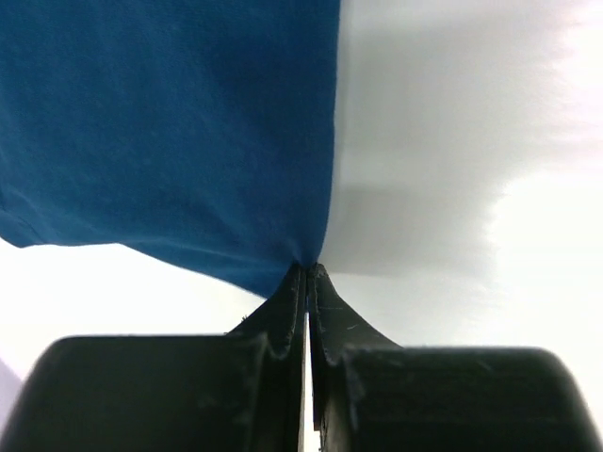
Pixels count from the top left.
point (171,319) distance from viewpoint ... 22.5 cm
lens-to-blue cloth @ (171,123) distance ... 12.9 cm
